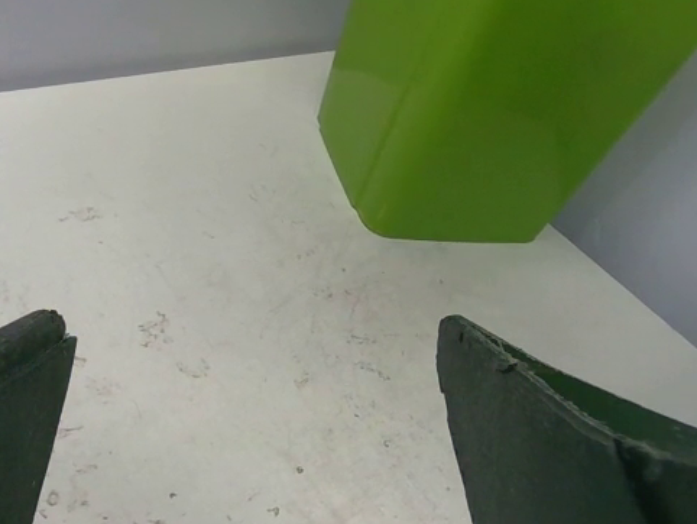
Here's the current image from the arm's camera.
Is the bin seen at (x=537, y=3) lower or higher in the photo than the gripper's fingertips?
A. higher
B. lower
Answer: A
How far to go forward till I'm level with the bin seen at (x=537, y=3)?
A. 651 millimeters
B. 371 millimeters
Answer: B
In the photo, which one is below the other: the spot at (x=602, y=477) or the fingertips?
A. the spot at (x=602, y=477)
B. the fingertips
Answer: A
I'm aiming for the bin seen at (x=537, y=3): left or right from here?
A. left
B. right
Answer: B
